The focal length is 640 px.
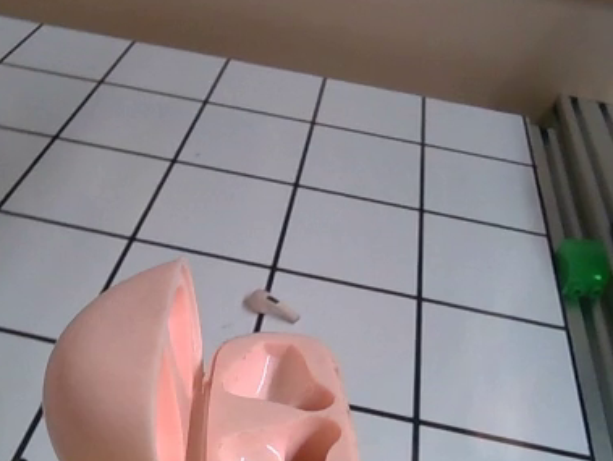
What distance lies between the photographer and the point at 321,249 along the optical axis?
0.459 metres

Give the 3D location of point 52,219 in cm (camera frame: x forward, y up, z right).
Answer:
(44.0, 0.8, -17.8)

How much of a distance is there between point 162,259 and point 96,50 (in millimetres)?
312

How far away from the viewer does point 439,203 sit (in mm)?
525

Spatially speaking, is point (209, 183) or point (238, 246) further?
point (209, 183)

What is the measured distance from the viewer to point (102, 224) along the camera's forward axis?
0.444 m

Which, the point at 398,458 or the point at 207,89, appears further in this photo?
the point at 207,89

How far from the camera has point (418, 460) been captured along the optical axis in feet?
1.104

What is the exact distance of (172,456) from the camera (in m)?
0.068

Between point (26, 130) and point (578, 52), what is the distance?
21.22 inches

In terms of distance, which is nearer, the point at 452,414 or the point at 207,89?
the point at 452,414

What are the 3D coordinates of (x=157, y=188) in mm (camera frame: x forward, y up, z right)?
(485, 31, -113)

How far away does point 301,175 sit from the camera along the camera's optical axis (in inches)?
20.68

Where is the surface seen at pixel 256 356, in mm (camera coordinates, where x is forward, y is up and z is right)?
(97, -19, -8)

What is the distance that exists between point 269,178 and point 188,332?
0.429m

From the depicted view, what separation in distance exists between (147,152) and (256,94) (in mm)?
142

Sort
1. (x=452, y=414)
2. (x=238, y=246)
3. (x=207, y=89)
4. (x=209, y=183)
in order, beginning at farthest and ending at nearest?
(x=207, y=89)
(x=209, y=183)
(x=238, y=246)
(x=452, y=414)

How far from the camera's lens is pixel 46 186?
466 millimetres

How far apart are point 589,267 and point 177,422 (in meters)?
0.458

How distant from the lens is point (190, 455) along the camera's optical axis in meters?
0.076

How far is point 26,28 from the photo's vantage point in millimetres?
658

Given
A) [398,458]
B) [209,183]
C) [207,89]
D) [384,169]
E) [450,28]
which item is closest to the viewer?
[398,458]

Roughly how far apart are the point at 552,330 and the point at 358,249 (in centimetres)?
14.1
